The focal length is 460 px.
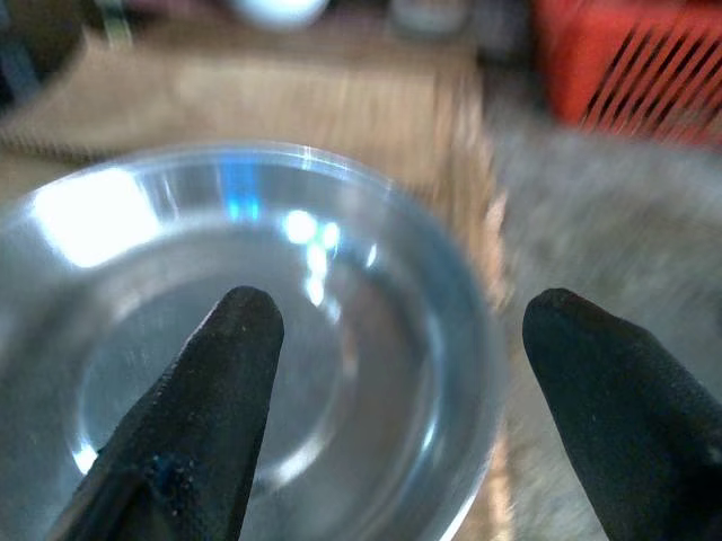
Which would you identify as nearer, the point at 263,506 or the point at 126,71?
the point at 263,506

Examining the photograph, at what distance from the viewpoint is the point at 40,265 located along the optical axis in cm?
16.8

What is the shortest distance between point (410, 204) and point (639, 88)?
0.191m

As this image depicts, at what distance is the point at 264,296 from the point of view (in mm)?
98

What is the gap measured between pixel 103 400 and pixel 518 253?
186mm

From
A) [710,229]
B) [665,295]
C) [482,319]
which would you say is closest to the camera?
[482,319]

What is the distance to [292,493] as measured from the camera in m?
0.138

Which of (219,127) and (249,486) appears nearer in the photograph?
(249,486)

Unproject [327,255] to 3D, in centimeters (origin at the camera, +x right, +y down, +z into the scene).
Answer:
(-1.4, -0.4, 19.1)

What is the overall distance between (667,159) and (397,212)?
21.5 centimetres

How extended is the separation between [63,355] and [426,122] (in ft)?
0.728

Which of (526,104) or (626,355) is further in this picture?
(526,104)

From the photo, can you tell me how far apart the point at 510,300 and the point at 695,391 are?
0.140 m

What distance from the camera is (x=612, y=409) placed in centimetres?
7.0

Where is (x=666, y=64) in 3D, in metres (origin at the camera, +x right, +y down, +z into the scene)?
(0.173, -0.113, 0.257)

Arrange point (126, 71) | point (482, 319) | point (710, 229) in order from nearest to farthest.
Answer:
point (482, 319), point (710, 229), point (126, 71)

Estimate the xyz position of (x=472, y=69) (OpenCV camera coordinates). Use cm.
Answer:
(8.4, -14.7, 34.4)

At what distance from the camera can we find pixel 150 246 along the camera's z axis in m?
0.190

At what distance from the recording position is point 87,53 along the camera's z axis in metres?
0.296

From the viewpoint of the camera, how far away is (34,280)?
0.546ft

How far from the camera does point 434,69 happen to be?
0.332m

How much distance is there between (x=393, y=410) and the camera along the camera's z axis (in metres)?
0.152

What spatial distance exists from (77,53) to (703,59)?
0.377 meters
